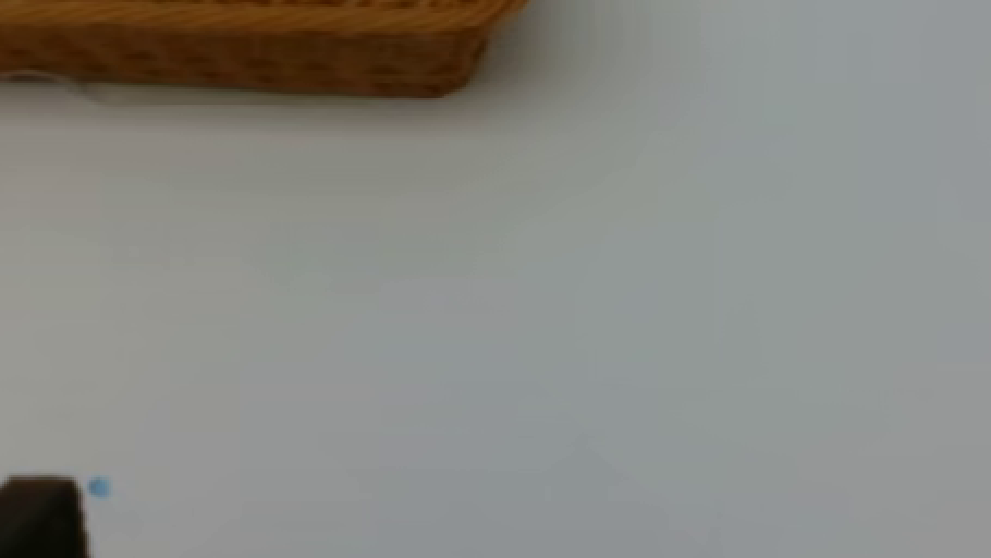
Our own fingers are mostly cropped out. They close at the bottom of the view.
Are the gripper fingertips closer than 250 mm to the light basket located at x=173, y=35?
no
